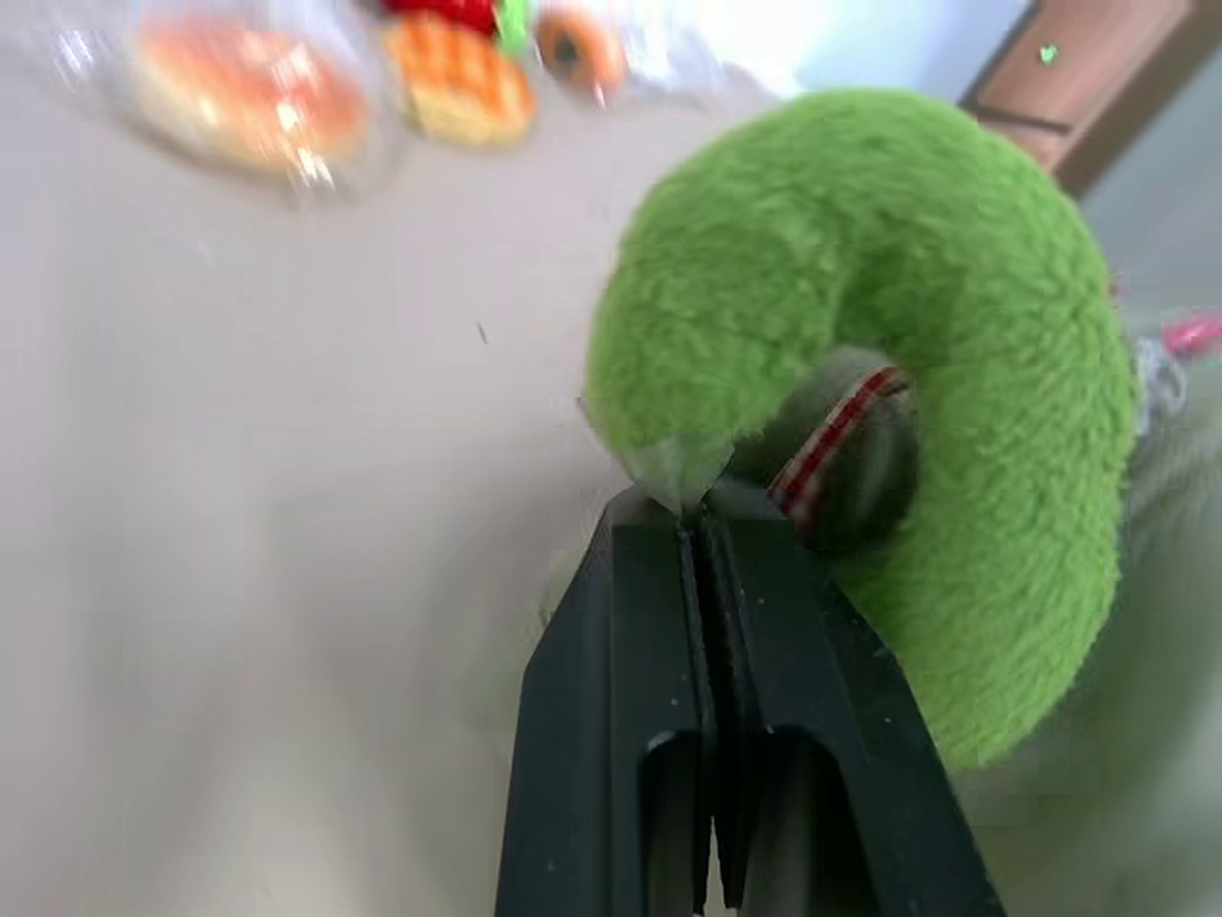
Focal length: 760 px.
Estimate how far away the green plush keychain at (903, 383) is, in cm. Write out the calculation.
Physical size ≈ 6.1 cm
Endpoints: (675, 172), (1115, 579)
Size in pixels = sqrt((1115 - 675)^2 + (579 - 172)^2) = 599 px
Depth = focal length * physical size / size in pixels = 760 * 6.1 / 599 = 7.7 cm
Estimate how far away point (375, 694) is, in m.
0.196
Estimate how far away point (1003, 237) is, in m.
0.069
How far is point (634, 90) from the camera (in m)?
0.567
